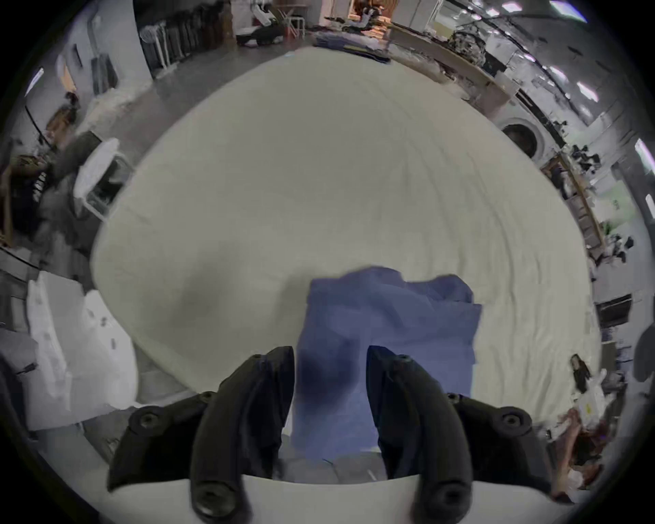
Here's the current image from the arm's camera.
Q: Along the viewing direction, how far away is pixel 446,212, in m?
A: 0.272 m
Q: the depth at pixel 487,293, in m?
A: 0.260 m
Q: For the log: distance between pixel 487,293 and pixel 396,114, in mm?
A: 406 mm
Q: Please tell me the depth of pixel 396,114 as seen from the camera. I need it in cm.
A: 33.0 cm
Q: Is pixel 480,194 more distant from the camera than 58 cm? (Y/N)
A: N
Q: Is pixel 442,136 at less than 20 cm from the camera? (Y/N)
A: N
